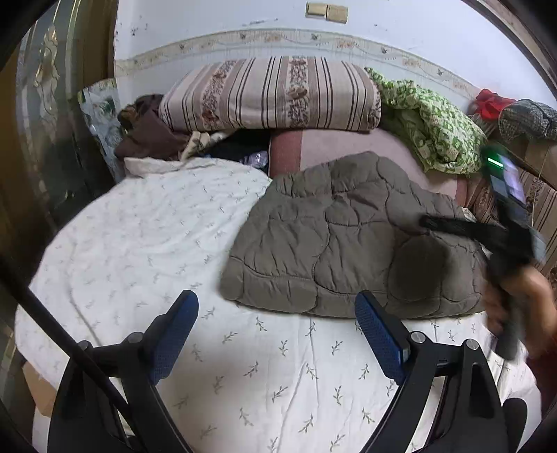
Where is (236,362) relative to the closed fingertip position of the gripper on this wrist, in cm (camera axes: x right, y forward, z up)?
(-5.3, 10.9, -13.2)

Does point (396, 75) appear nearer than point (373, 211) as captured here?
No

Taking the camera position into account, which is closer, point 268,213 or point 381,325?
point 381,325

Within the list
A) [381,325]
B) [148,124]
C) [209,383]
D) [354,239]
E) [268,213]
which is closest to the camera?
[381,325]

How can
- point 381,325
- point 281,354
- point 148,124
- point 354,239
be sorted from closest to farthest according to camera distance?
1. point 381,325
2. point 281,354
3. point 354,239
4. point 148,124

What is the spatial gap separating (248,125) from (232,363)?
645 millimetres

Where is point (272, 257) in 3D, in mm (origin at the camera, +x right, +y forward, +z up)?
(-6, 287, -32)

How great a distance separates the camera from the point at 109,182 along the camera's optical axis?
0.803 metres

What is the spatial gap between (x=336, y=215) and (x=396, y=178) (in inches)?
5.93

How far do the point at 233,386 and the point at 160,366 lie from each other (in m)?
0.200

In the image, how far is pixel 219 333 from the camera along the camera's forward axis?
0.886 ft

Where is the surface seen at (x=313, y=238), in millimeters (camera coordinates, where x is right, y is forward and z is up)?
(51, 302, -6)

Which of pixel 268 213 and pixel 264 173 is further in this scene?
pixel 264 173

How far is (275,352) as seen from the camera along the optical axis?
0.849 ft

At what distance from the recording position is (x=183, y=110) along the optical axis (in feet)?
1.909

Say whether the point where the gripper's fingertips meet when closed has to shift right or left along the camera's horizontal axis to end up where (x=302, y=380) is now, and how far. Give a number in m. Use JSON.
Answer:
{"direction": "right", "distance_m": 0.032}

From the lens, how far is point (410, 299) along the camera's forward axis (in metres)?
0.267

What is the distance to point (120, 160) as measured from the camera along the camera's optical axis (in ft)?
2.081

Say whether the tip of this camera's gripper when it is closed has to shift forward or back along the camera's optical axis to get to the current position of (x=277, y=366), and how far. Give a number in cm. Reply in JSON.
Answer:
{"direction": "forward", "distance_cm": 11.1}

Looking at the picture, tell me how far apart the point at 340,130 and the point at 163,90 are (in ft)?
2.734

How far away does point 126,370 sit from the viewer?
0.048m

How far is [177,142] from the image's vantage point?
59.4 centimetres

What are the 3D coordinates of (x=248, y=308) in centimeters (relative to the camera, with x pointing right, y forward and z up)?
(-4.4, 31.4, -11.5)

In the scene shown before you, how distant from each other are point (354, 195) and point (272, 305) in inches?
8.94

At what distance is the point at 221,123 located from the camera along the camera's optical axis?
2.036ft

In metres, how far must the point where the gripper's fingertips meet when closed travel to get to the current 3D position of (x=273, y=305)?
0.172

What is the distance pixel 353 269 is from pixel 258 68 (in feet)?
2.364
